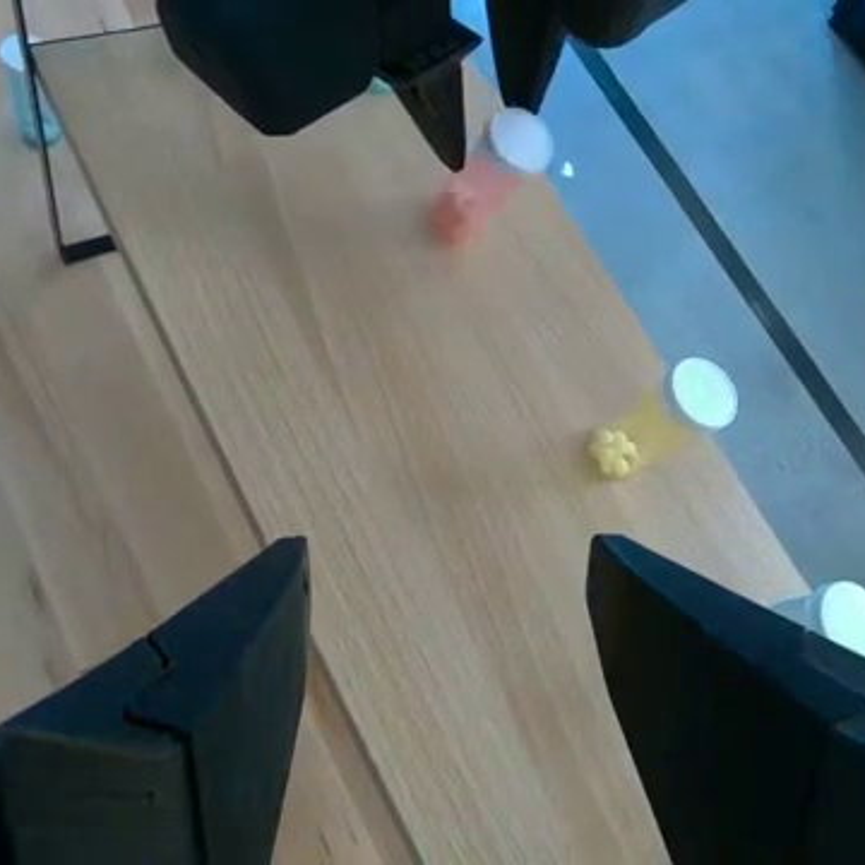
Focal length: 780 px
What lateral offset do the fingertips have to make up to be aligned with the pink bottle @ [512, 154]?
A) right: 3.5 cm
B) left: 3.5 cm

A) right: 3.5 cm

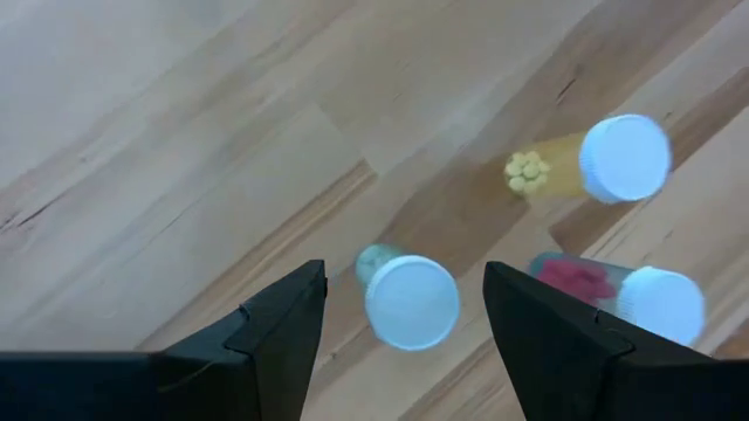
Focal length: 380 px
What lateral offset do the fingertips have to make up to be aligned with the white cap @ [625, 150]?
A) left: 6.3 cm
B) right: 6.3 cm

B) right: 6.3 cm

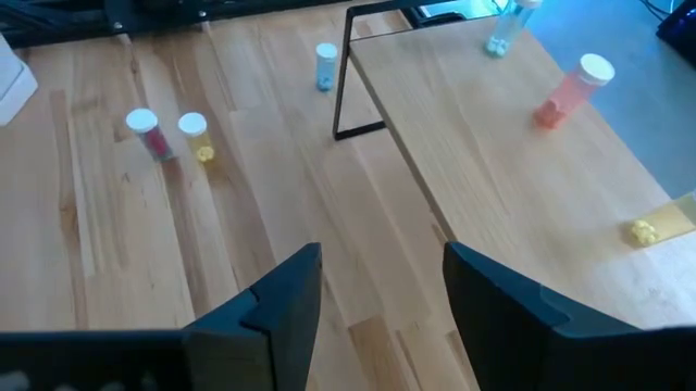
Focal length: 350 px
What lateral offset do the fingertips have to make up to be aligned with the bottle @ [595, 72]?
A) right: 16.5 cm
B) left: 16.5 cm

A) right: 16.5 cm

